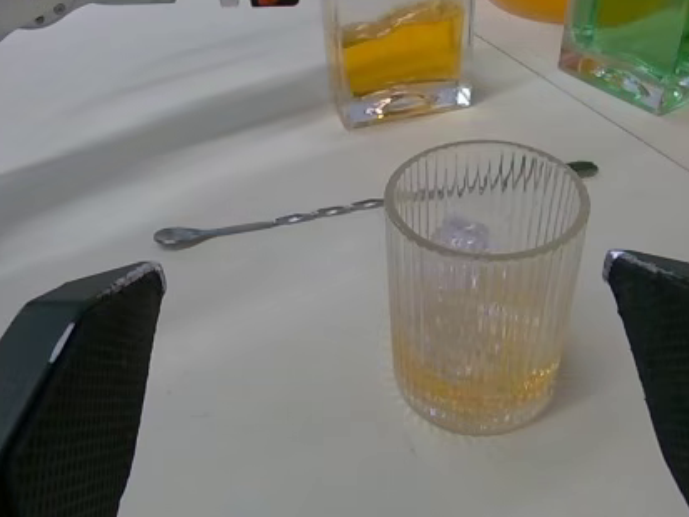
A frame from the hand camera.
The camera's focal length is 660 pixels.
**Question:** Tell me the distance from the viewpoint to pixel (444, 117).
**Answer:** 44.1 cm.

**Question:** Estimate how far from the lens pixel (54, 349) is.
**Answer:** 6.7 cm.

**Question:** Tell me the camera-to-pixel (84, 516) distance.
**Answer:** 7.2 cm.

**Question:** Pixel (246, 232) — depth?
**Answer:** 36.2 cm.

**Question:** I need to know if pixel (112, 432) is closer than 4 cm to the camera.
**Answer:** No.

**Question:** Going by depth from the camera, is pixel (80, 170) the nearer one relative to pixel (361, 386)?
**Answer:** No.

